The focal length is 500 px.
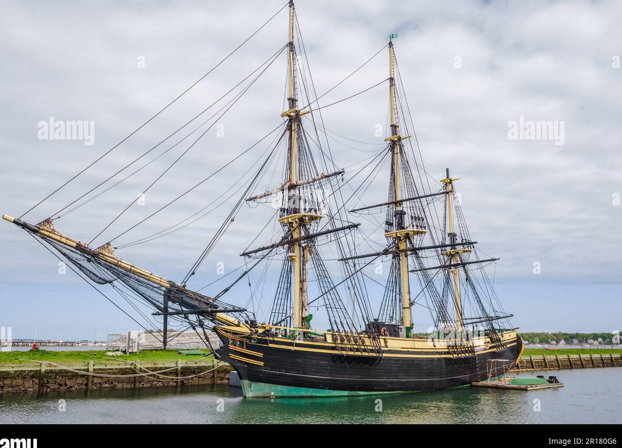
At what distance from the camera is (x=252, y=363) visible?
100.0 ft

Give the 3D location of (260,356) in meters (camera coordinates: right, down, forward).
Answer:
(-3.07, 8.00, 30.24)

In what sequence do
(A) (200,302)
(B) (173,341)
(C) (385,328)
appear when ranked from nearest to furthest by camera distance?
(A) (200,302), (C) (385,328), (B) (173,341)

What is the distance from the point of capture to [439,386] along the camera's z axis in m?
39.4

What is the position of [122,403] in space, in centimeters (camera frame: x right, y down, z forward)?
(-1110, 1052, 2917)

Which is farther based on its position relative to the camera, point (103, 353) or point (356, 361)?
point (103, 353)

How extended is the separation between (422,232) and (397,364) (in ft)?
44.5

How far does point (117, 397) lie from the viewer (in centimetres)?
3194

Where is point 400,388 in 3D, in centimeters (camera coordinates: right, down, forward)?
(637, 1165, 3575)

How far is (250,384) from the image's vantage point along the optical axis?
30926mm

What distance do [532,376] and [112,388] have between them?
4336 cm

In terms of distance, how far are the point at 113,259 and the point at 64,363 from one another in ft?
48.0

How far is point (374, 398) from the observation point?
33457mm

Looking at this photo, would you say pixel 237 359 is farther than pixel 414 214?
No

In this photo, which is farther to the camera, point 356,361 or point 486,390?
point 486,390

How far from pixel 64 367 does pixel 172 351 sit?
65.9 feet

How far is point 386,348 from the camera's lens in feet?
113

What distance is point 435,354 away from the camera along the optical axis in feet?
127

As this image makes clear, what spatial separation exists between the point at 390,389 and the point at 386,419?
1008cm

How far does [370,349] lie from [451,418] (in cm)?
801

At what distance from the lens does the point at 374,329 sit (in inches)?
1400

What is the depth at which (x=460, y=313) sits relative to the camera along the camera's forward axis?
182 ft

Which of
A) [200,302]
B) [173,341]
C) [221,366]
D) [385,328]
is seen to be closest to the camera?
[200,302]
